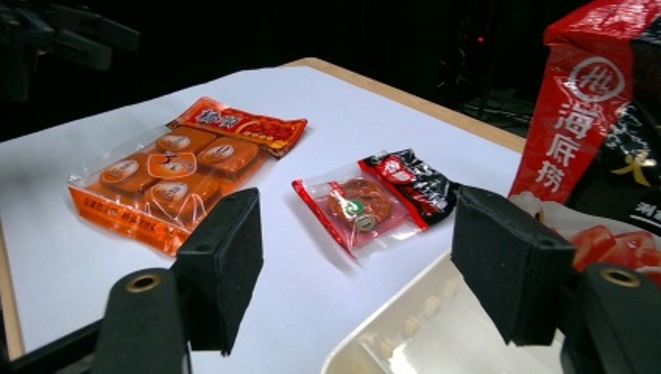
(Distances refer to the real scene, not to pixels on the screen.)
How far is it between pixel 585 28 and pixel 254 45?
133.5 cm

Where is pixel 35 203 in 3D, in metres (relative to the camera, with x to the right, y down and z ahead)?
(-0.325, 0.018, 0.370)

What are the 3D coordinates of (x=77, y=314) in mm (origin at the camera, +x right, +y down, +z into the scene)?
(-201, 101, 267)

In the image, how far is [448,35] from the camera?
1.60 m

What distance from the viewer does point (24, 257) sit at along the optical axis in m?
0.31

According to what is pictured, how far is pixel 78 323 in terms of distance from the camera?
26.1 centimetres

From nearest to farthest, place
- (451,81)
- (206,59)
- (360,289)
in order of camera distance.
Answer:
1. (360,289)
2. (206,59)
3. (451,81)

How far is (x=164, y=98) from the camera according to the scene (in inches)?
22.17

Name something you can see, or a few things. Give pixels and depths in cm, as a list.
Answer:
- cream tray (406, 328): 23.7 cm
- tall red packet (585, 100): 19.6 cm
- large orange snack packet (180, 167): 37.8 cm
- small red-and-black packet (374, 200): 33.3 cm

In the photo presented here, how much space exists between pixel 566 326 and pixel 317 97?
0.53m

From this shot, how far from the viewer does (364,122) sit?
0.49 metres

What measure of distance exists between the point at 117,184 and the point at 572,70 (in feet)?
1.30

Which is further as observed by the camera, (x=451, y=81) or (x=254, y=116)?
(x=451, y=81)

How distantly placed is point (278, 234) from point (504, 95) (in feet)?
6.85

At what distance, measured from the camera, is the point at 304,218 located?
1.131 ft

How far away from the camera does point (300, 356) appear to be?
23.8 centimetres

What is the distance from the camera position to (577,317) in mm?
64

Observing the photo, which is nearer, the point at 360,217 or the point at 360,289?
the point at 360,289
